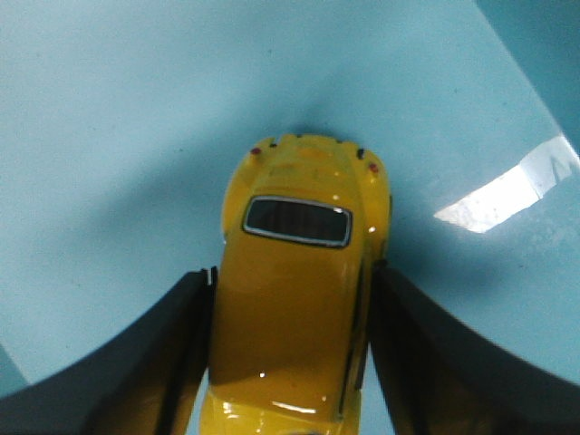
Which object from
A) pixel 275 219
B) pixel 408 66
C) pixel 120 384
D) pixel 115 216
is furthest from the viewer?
pixel 115 216

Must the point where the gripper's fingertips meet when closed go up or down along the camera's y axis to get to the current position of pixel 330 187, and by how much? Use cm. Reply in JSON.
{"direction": "up", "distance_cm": 3.6}

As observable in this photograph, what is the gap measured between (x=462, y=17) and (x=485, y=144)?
38 mm

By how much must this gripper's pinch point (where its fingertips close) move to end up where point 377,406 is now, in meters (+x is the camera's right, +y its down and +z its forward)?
(0.030, 0.037, 0.036)

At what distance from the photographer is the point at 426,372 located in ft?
0.26

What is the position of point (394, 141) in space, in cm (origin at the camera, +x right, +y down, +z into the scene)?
(3.3, -1.8, 14.1)

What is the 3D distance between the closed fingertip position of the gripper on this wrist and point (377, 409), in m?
0.06

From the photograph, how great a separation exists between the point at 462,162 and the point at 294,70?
0.196ft

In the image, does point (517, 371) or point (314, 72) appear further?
point (314, 72)

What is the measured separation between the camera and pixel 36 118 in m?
0.16

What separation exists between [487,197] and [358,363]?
0.07 m

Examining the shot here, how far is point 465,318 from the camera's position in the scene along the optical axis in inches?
5.74

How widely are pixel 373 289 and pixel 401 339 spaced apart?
0.068 feet

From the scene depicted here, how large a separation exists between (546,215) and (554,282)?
0.071ft

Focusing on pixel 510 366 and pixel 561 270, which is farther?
pixel 561 270

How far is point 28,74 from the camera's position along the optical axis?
15.9cm

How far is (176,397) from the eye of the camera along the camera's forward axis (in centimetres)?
8.6

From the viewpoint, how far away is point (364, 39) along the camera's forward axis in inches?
5.42

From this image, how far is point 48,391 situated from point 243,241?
53 millimetres

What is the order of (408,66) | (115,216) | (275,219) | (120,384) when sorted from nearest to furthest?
1. (120,384)
2. (275,219)
3. (408,66)
4. (115,216)

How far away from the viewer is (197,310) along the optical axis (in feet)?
0.33

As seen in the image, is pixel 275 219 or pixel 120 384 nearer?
pixel 120 384

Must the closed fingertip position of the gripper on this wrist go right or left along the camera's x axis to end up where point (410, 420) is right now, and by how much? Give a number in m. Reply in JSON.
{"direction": "right", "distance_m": 0.024}

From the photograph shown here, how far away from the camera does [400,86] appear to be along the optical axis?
0.14 m

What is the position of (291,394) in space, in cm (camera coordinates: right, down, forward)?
(0.0, 4.3, 9.9)

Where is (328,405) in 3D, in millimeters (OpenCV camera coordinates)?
(8, 45, 99)

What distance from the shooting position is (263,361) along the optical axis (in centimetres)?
10.1
